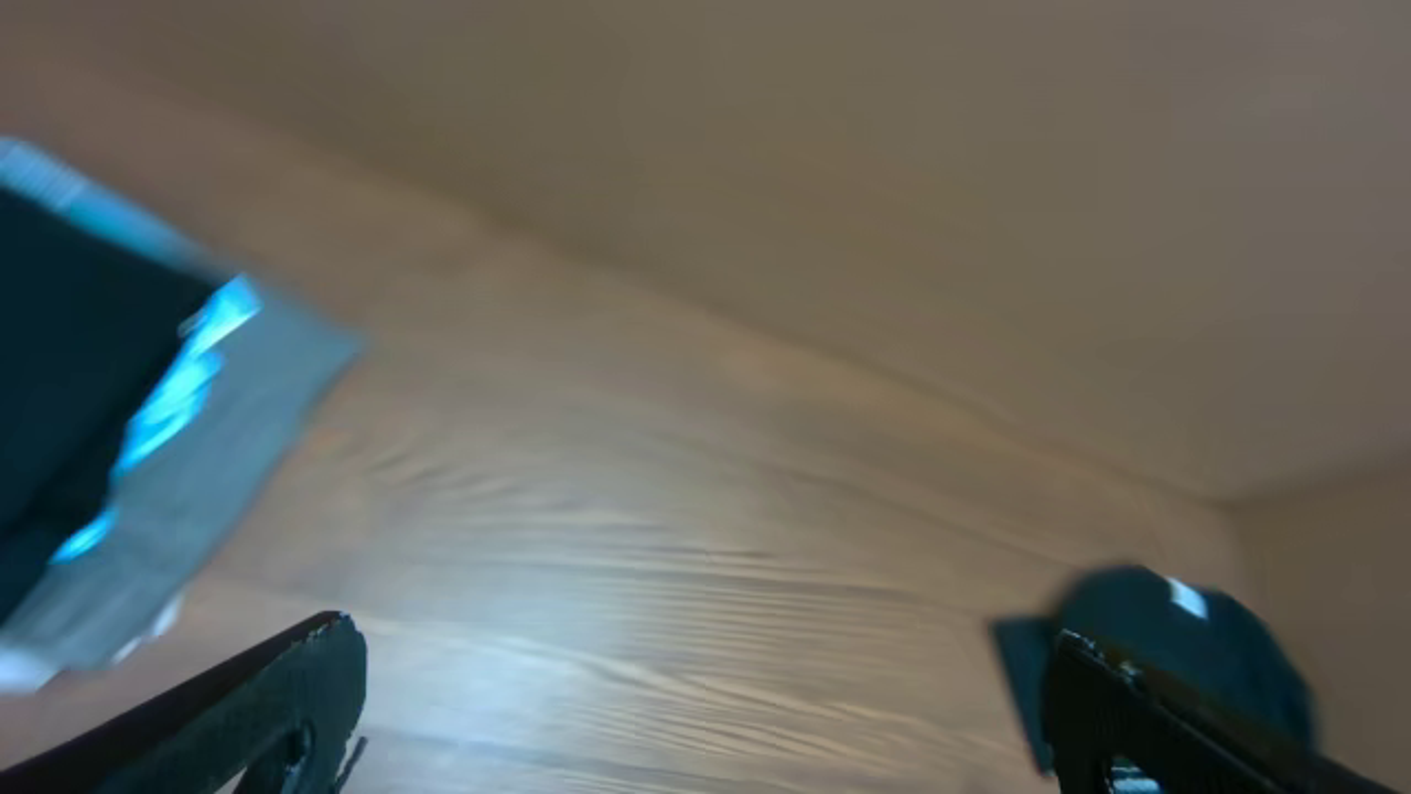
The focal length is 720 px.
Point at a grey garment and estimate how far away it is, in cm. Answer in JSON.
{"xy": [188, 492], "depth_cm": 43.2}
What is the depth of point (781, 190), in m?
0.61
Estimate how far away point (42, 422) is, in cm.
36.4
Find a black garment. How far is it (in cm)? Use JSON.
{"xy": [95, 305], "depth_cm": 40.2}
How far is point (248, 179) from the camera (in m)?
0.59
